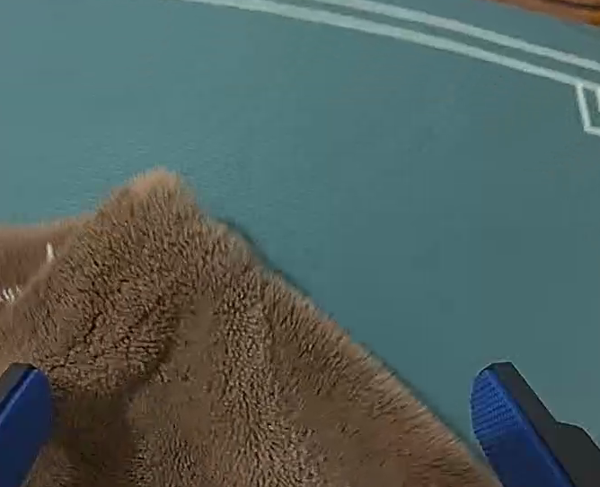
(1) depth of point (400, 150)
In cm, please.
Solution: 19.5 cm.
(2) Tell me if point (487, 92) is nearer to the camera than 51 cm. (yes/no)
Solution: Yes.
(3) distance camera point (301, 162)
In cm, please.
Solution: 18.6 cm.
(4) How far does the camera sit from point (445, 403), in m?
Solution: 0.157 m.
